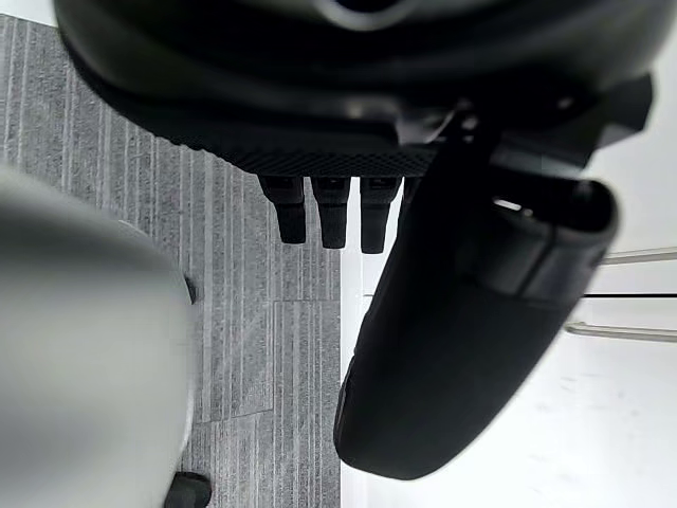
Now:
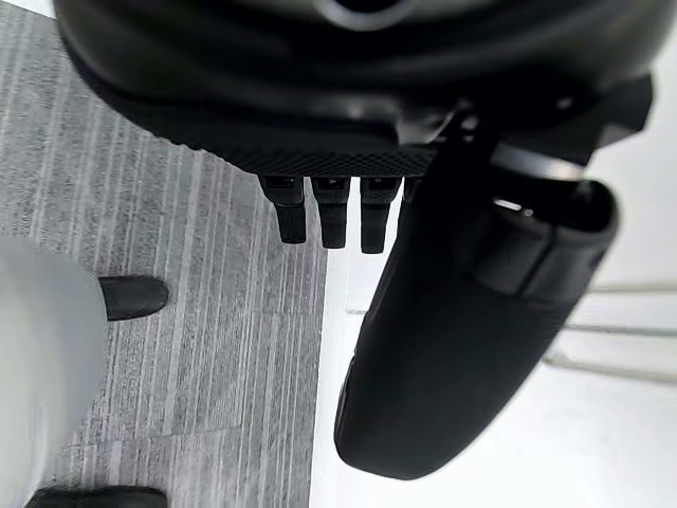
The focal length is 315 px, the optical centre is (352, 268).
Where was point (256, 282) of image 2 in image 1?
[275, 272]
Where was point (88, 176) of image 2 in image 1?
[106, 181]
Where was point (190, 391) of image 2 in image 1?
[224, 380]
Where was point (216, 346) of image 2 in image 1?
[244, 336]
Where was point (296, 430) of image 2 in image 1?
[324, 410]
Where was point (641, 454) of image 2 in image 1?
[661, 405]
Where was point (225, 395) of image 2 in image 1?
[256, 382]
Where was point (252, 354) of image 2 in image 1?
[277, 341]
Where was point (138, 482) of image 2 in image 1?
[183, 466]
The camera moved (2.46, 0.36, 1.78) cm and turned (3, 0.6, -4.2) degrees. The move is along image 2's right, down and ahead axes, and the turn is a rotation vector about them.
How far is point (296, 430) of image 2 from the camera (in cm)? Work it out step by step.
Same point in image 1: (324, 410)
Lens distortion: small
Corrected for the turn = (324, 410) rotated by (-3, -0.6, 4.2) degrees = (309, 428)
Disparity in x = 309 - 296 = 13 px
Pixels from centre = 309 - 352 = -43 px
Depth = (focal length * move right - pixels from centre * move ahead) / disparity = (315 * 2.46 - (-43) * 1.78) / 13 = (774.9 - (-76.54)) / 13 = 851.44 / 13 = 65.5 cm
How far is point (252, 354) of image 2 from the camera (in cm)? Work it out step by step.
Same point in image 1: (277, 341)
Lens distortion: small
Corrected for the turn = (277, 341) rotated by (-3, -0.6, 4.2) degrees = (267, 353)
Disparity in x = 267 - 252 = 15 px
Pixels from centre = 267 - 352 = -85 px
Depth = (focal length * move right - pixels from centre * move ahead) / disparity = (315 * 2.46 - (-85) * 1.78) / 15 = (774.9 - (-151.3)) / 15 = 926.2 / 15 = 61.7 cm
